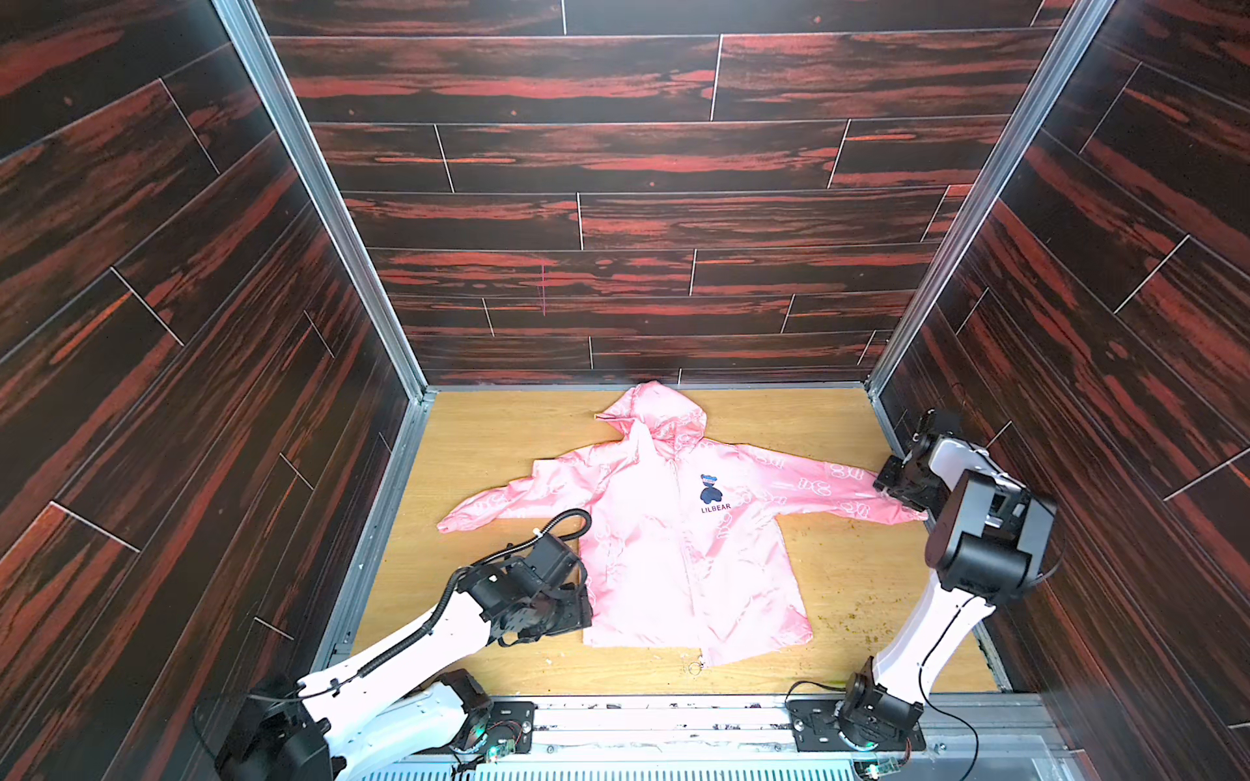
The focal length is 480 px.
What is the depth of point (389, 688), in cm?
46.1
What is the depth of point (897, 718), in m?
0.652
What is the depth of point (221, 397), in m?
0.660
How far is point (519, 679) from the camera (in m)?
0.808
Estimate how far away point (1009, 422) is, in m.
0.822
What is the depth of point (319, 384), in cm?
87.4
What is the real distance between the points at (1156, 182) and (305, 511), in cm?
132.7
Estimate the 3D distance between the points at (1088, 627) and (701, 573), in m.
0.567
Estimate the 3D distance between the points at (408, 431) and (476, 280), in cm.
43.5
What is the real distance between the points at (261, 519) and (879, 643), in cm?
104.4
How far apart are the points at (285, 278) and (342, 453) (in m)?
0.334
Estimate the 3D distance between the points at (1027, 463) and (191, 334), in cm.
124.7
